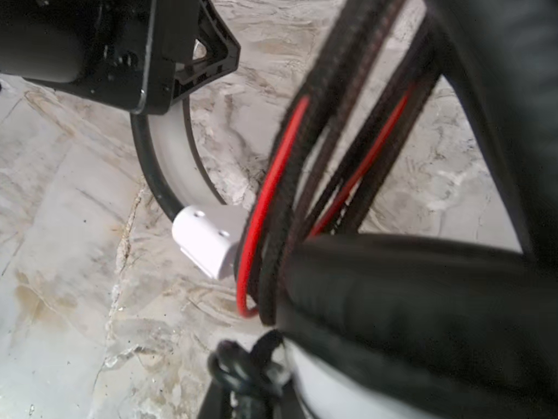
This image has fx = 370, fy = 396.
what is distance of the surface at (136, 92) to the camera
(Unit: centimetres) 12.7 cm
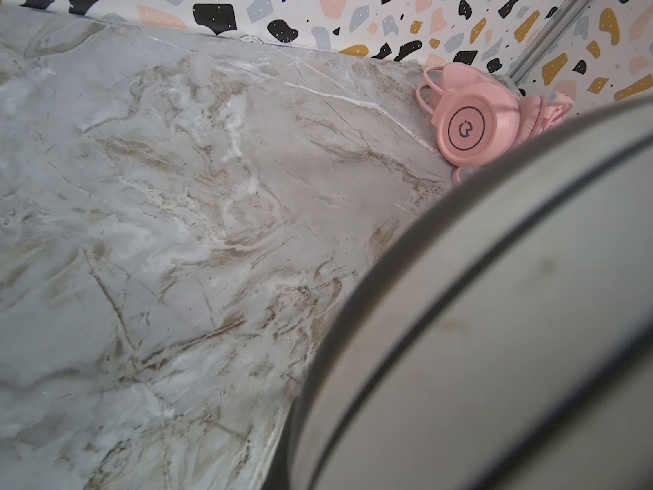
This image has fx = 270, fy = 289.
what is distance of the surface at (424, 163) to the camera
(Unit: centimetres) 41.0 cm
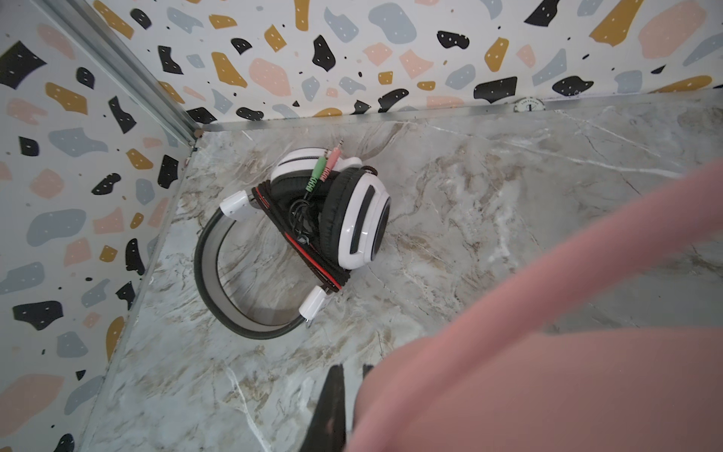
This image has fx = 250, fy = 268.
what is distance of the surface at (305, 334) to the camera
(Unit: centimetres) 29.4 cm
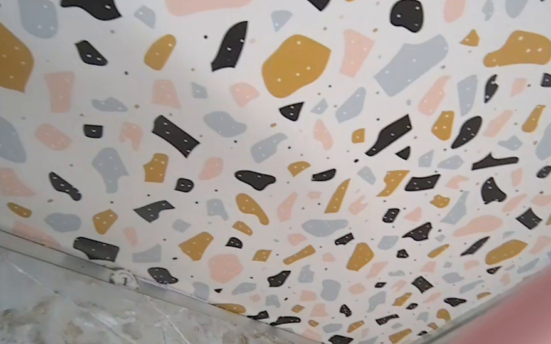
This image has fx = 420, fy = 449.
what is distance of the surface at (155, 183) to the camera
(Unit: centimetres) 48.5 cm
